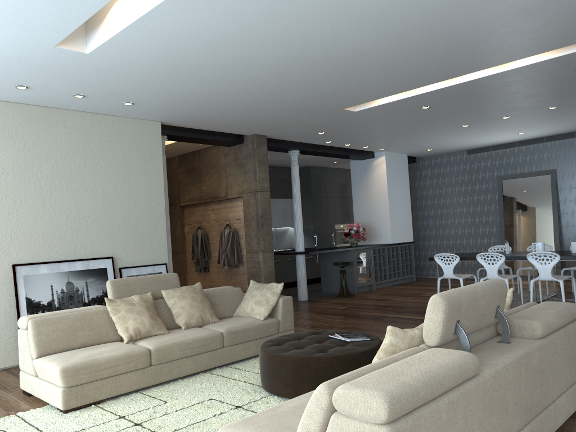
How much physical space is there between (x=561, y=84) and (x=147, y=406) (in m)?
6.15

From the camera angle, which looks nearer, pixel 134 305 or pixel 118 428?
pixel 118 428

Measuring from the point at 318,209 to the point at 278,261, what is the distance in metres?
1.97

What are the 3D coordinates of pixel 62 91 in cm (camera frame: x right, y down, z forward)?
(-248, -136, 548)

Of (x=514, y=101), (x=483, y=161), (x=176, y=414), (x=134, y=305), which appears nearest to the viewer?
(x=176, y=414)

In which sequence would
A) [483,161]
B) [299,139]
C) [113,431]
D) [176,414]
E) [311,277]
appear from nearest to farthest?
[113,431]
[176,414]
[299,139]
[483,161]
[311,277]

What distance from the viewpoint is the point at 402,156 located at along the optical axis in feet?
38.1

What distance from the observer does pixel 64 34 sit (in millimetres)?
4001

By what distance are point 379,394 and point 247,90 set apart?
4.64 metres

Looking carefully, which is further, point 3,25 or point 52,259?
point 52,259

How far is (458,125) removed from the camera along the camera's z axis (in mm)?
8728

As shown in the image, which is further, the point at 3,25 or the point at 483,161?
the point at 483,161

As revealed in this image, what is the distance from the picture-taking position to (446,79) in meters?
5.89

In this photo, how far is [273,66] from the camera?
5.06m

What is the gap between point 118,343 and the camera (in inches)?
178

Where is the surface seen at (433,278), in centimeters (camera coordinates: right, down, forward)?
(356, 152, 1217)

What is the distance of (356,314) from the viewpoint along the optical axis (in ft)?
24.9

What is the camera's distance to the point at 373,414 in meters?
1.77

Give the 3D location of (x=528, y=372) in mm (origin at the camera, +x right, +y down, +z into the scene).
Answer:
(1274, 830, 2643)

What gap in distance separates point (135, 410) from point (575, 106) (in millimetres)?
7588

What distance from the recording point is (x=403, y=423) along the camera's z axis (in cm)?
180

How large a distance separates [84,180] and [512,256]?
6277mm

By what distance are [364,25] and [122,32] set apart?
6.51 ft
